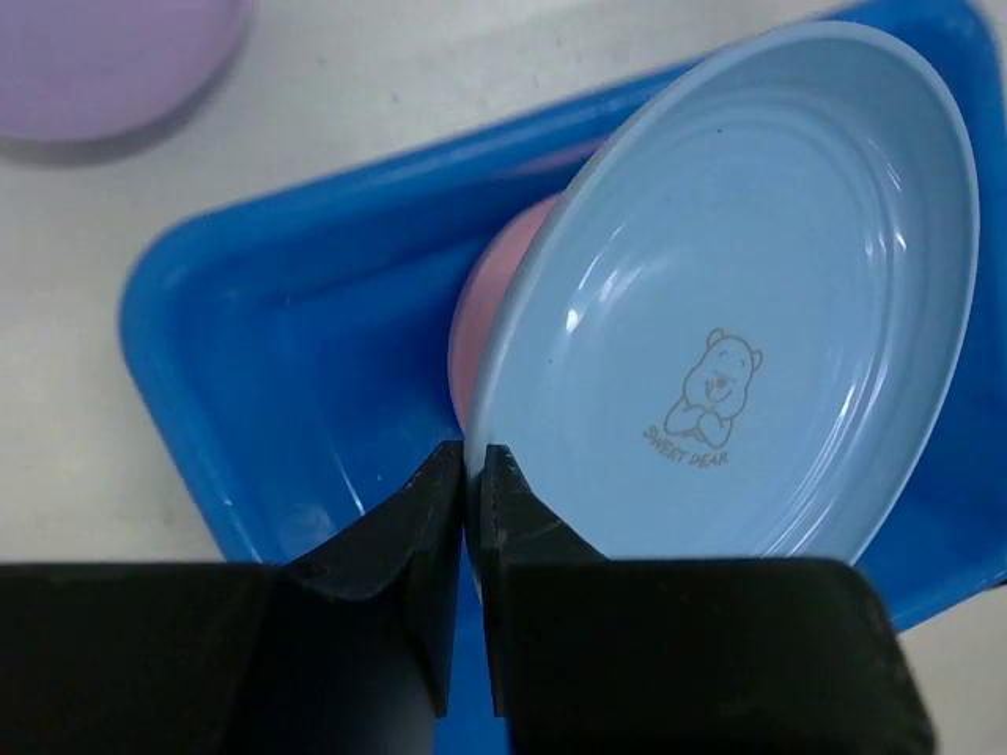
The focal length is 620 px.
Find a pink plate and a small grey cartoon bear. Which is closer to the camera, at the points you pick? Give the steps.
Pink plate: at (92, 69), depth ≈ 29.7 cm
Small grey cartoon bear: at (715, 392), depth ≈ 18.7 cm
Comparison: 18.7 < 29.7
Closer to the camera: small grey cartoon bear
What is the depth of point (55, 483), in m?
0.328
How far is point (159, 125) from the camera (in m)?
0.311
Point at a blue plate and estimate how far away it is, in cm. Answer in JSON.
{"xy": [726, 342], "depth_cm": 18.2}
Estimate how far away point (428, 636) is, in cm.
7.3
